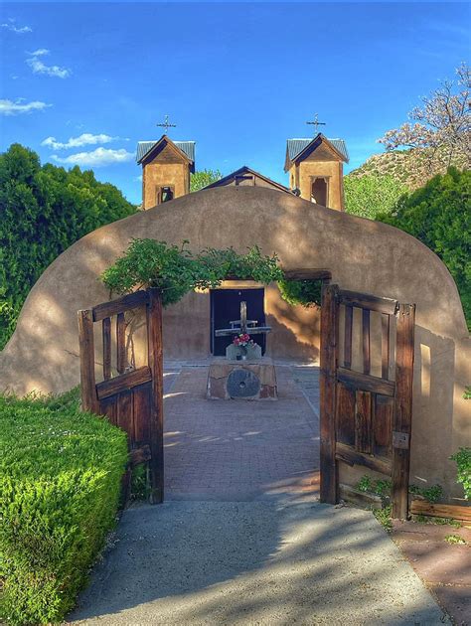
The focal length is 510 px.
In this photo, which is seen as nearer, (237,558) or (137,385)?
(237,558)

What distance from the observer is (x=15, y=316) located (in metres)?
9.55

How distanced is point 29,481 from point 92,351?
2.06 m

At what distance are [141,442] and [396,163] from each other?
239 feet

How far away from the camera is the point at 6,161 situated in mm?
10125

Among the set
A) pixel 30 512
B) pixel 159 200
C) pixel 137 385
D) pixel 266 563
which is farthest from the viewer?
pixel 159 200

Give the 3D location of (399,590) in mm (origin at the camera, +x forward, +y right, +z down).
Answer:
(4641, 1490, 2516)

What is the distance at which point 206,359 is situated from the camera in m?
20.7

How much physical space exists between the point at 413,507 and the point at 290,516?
1.54 metres

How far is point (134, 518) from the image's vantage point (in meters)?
6.24

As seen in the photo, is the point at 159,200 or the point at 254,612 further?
the point at 159,200

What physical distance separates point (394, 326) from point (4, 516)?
5.10m

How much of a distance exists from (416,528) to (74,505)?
4.08 m

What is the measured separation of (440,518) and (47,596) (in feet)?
15.1

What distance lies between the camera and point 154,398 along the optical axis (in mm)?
6656

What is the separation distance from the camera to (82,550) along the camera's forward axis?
4.36 metres

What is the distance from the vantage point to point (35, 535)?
4074 mm

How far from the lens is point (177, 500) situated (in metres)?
6.89

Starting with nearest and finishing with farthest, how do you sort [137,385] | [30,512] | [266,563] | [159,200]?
[30,512] < [266,563] < [137,385] < [159,200]

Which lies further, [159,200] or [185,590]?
[159,200]

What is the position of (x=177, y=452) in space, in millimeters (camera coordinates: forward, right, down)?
(9234, -1048, 2517)

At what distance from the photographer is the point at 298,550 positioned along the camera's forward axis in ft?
17.8

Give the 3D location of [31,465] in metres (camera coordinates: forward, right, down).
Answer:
(4.59, -1.83, 1.37)
